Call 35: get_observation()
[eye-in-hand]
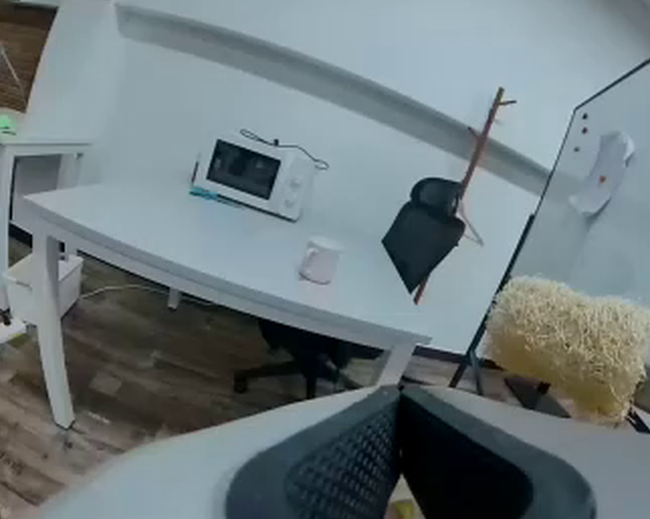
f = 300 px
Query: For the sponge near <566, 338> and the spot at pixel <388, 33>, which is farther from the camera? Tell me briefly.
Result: That's the spot at pixel <388, 33>.
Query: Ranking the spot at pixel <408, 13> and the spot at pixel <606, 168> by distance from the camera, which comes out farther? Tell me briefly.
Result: The spot at pixel <408, 13>.
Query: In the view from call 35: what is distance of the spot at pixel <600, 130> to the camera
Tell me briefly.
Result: 73.2 centimeters, roughly.
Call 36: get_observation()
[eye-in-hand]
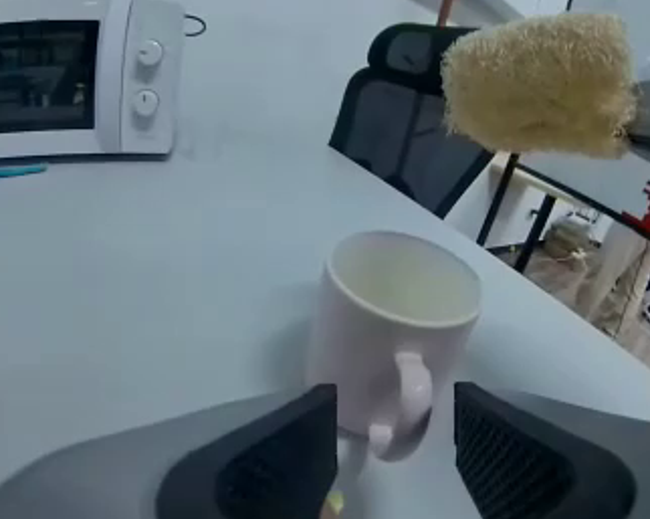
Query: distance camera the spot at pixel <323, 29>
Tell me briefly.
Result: Around 83.7 centimeters.
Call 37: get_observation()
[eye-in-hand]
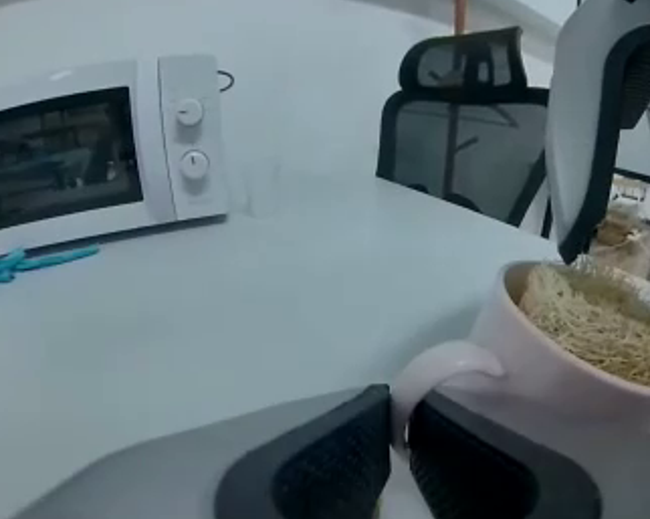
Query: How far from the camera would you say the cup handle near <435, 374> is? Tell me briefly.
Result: The camera is 9.3 centimeters from the cup handle near <435, 374>.
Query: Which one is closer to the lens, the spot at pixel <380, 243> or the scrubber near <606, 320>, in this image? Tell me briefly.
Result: The scrubber near <606, 320> is closest.
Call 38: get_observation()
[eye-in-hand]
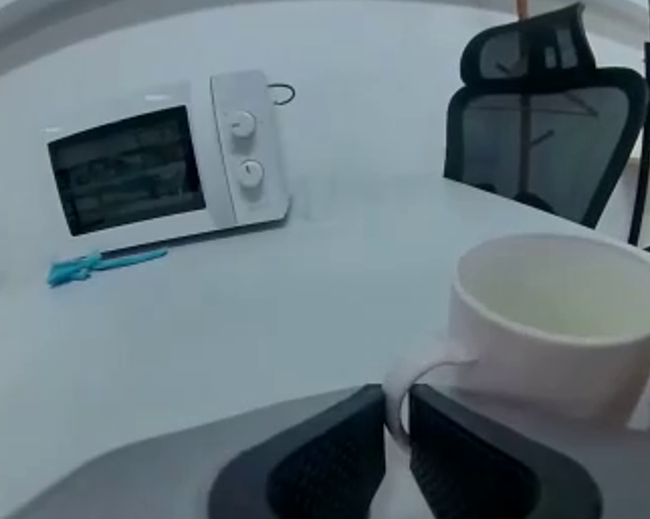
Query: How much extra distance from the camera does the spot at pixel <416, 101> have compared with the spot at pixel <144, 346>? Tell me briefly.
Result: 59.7 centimeters more distance.
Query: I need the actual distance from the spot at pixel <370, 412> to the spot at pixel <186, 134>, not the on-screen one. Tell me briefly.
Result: Approximately 48.3 centimeters.
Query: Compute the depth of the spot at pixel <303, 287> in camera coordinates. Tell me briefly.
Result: Depth: 32.1 centimeters.
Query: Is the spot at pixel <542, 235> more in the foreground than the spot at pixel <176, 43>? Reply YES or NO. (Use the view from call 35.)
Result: YES.
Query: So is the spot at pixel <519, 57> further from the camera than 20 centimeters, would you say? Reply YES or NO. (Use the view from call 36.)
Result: NO.
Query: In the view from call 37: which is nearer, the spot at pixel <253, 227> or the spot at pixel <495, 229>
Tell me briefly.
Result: The nearer one is the spot at pixel <495, 229>.
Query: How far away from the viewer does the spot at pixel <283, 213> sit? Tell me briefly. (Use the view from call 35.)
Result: Looks like 120.0 centimeters.
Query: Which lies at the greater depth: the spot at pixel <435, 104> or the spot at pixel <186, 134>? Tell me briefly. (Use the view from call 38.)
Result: The spot at pixel <435, 104> is the farther one.
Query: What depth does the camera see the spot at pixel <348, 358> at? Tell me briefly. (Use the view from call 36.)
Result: Close to 13.2 centimeters.
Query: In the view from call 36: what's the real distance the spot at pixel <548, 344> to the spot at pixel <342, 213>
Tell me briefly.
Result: Close to 31.3 centimeters.
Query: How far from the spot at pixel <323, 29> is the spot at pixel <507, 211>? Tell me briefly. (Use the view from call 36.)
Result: My estimate is 164.8 centimeters.
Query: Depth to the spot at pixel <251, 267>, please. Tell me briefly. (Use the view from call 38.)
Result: It's about 39.1 centimeters away.
